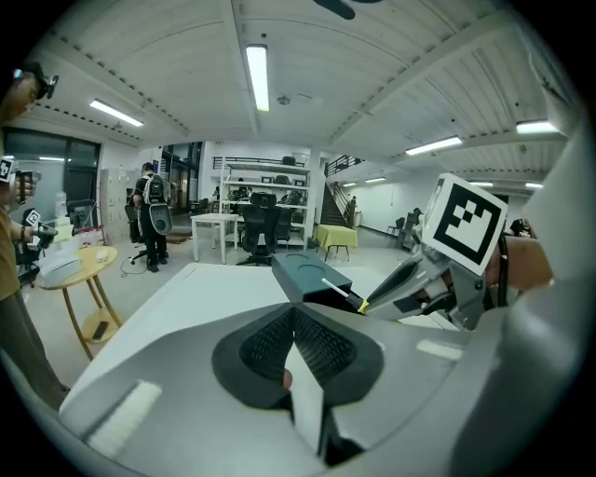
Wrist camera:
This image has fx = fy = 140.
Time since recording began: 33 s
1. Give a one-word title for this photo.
Workshop
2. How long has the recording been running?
The recording has been running for 33 seconds.
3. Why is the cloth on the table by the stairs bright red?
It isn't red; that cloth is yellow-green.
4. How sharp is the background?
Somewhat soft and grainy
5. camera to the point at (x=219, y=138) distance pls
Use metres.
2.86 meters.
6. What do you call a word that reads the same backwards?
A palindrome
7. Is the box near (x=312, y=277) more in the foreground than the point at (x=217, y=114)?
Yes.
